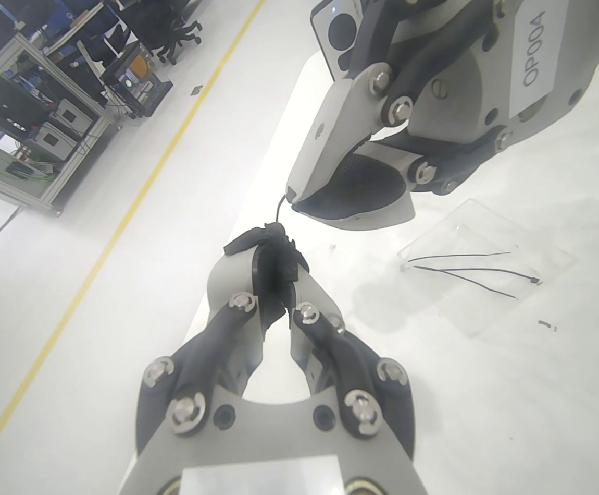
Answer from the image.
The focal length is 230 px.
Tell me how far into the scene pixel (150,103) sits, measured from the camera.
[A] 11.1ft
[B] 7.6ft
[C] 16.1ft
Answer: [B]
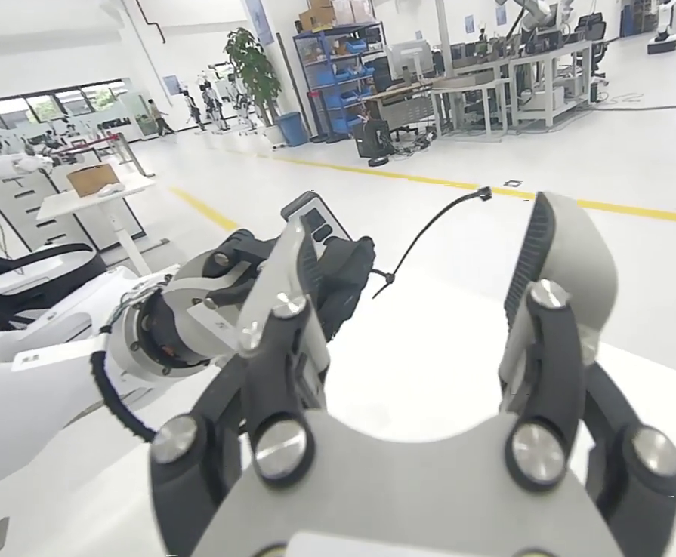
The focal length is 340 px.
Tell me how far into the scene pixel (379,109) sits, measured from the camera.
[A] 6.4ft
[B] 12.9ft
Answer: [B]
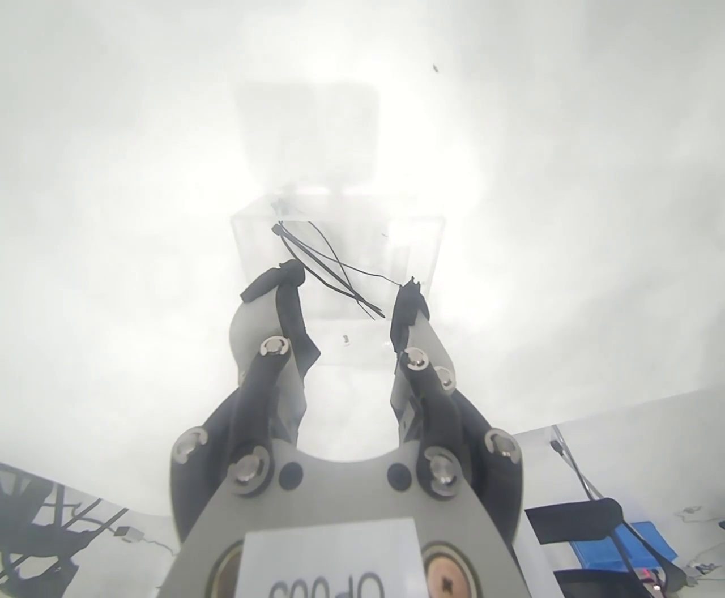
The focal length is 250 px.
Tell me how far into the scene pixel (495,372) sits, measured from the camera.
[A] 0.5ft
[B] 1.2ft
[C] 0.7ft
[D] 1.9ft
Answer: [C]
